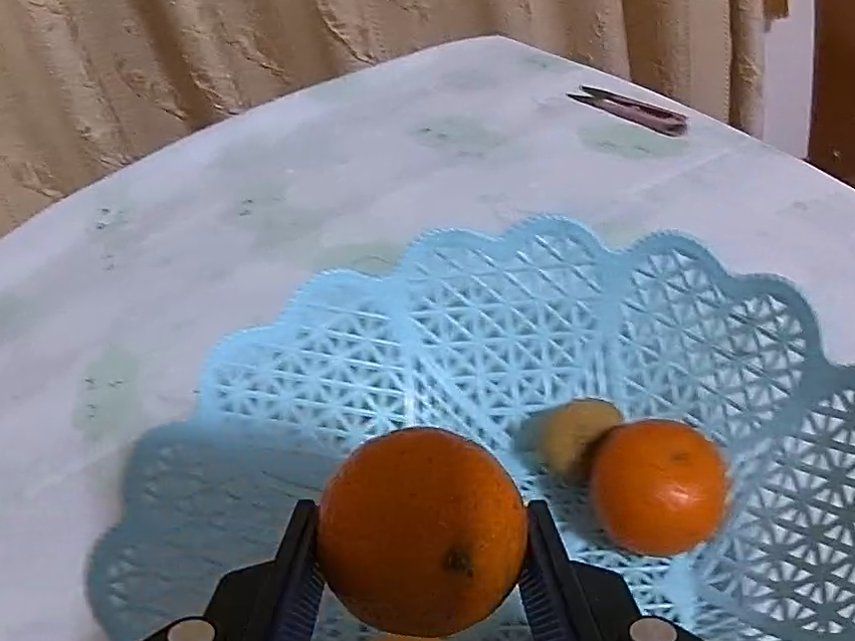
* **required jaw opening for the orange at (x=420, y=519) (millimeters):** 37
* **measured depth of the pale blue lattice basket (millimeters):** 139
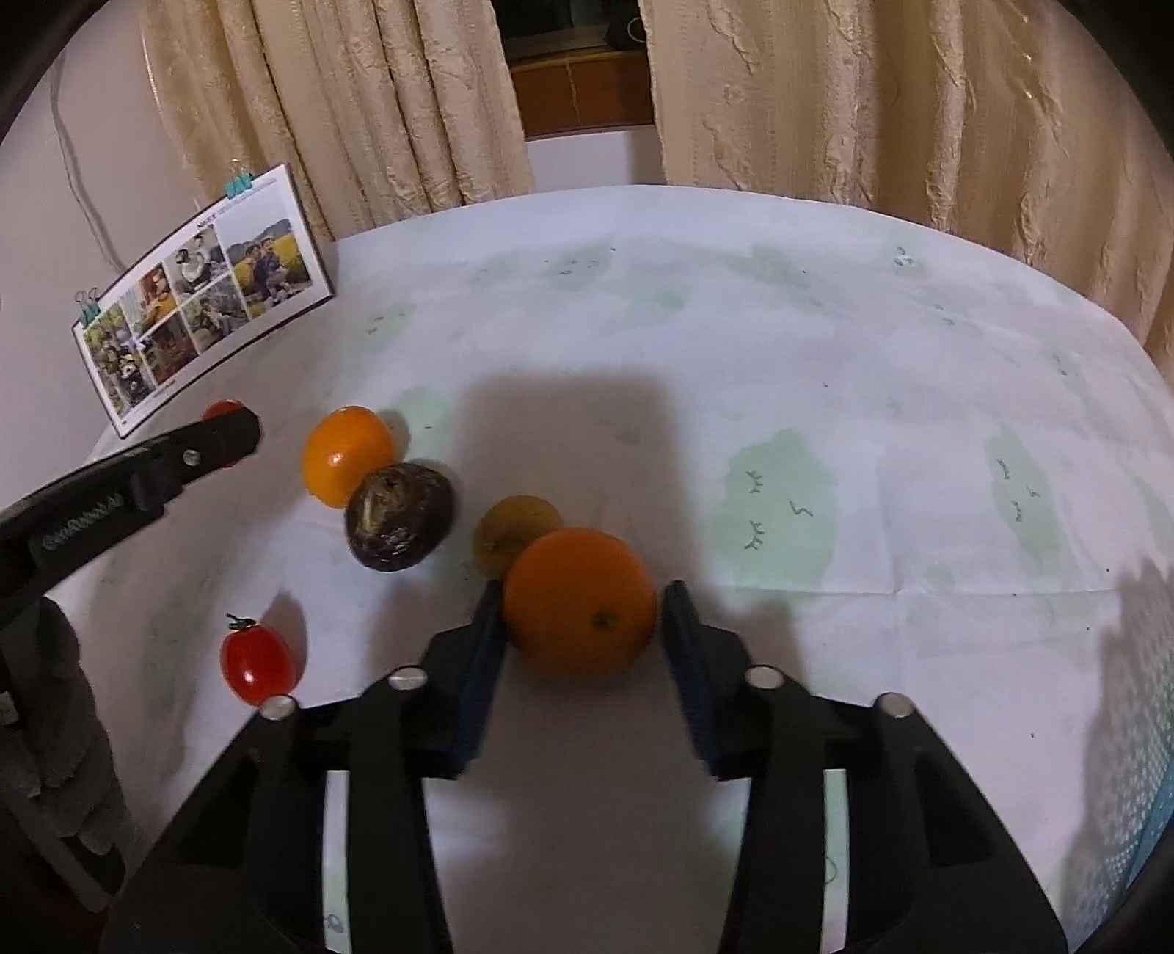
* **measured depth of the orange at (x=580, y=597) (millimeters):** 99
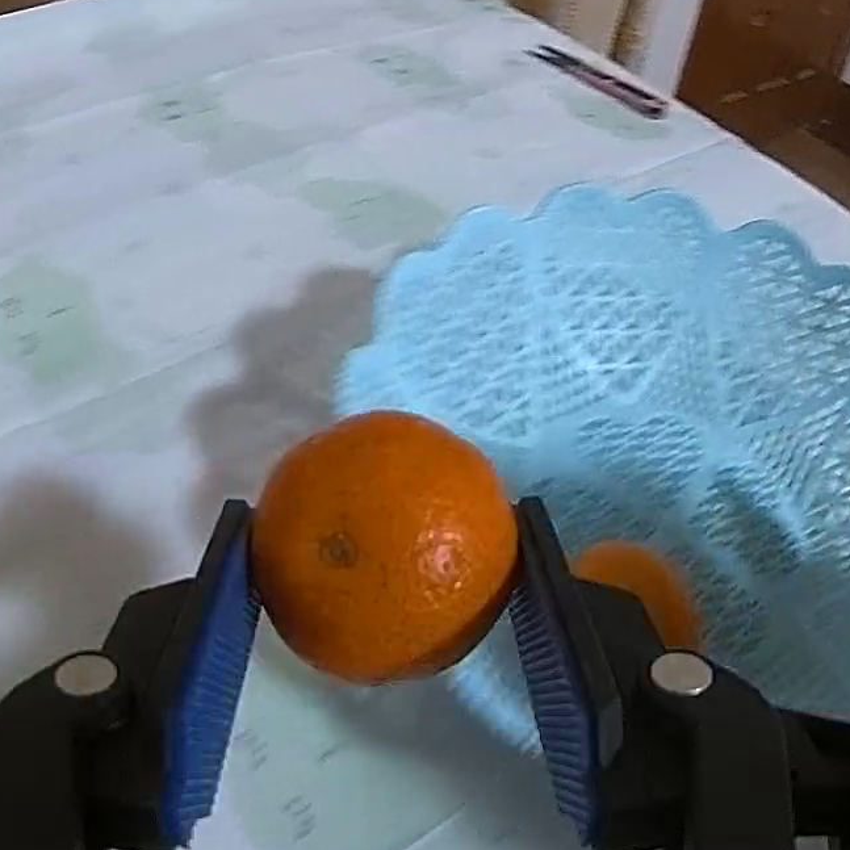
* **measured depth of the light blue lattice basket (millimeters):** 280
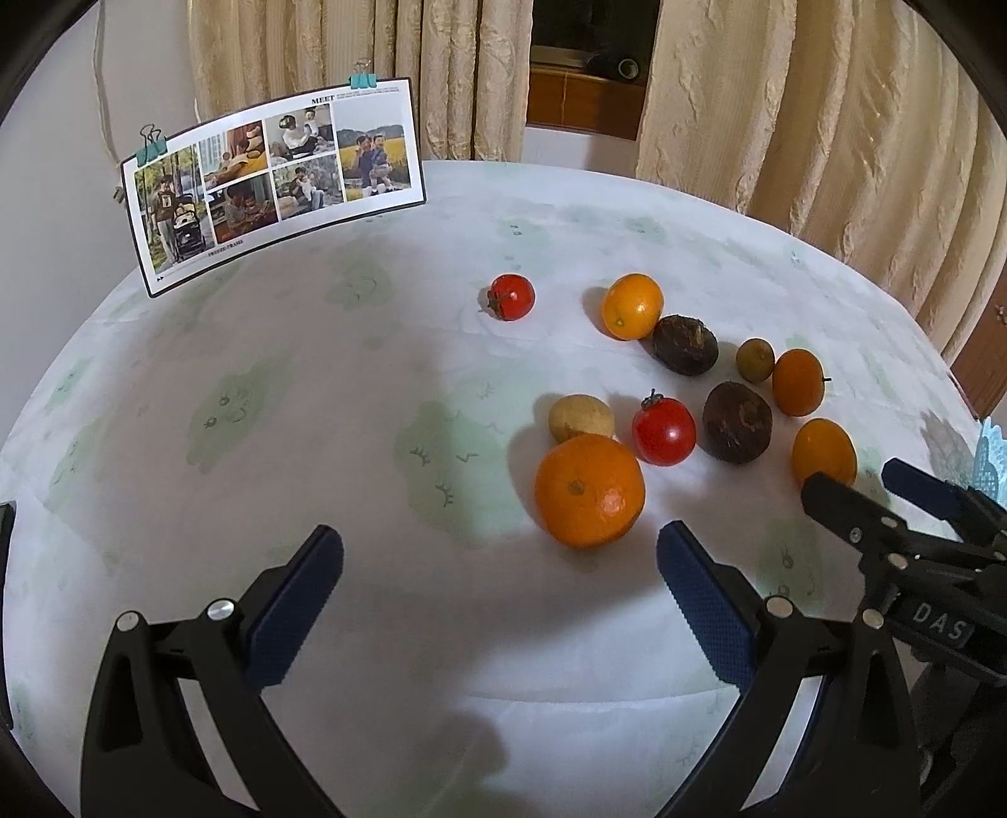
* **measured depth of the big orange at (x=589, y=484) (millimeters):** 119
